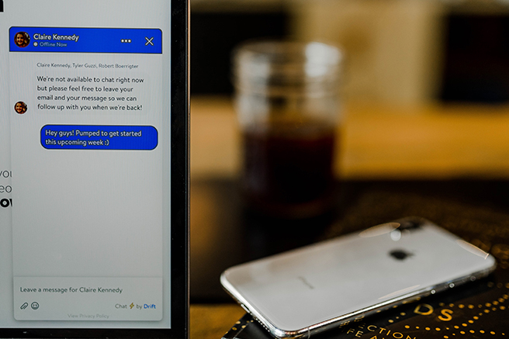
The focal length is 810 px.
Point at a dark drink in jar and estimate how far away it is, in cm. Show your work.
Pixel: (287, 125)
Edge pixels: (285, 43), (290, 218)
Span in the image = sqrt((290 - 285)^2 + (218 - 43)^2) = 175 px
Actual span: about 12.5 cm
Distance = focal length * actual span / span in the image = 810 * 12.5 / 175 = 57.9 cm
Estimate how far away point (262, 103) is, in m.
0.579
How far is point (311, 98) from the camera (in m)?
0.582
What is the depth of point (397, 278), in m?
0.443
